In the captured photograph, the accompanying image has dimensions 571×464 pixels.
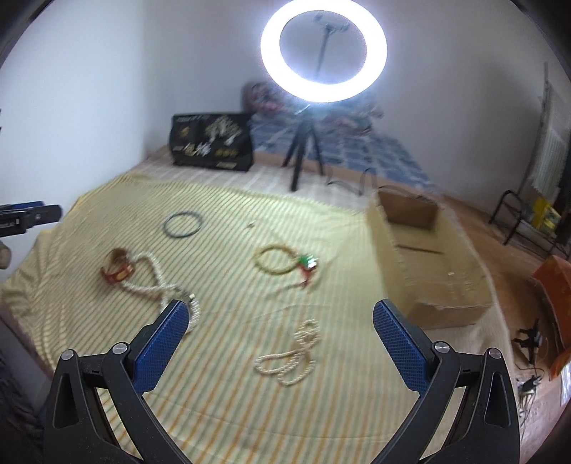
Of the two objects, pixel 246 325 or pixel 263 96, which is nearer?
pixel 246 325

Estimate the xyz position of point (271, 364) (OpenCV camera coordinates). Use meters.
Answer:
(-0.009, 0.130, 0.198)

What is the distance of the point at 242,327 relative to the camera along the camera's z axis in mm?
228

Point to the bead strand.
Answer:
[291, 353]

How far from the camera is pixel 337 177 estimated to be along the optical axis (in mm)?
569

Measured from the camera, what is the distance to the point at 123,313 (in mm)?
213

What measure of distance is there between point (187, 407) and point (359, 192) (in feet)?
1.773

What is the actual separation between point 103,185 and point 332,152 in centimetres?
79.1

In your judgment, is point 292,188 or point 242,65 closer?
point 292,188

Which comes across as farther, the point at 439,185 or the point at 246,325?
the point at 439,185

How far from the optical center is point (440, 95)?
104.4cm

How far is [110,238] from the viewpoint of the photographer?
304 millimetres

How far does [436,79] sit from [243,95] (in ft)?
4.579

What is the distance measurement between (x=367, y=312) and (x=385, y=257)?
87 mm

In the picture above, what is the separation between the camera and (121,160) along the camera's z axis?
0.483 m

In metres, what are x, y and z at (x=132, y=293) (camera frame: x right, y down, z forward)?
(-0.199, 0.075, 0.239)

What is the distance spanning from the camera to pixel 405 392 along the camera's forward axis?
16.8 centimetres

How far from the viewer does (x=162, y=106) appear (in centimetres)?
56.3
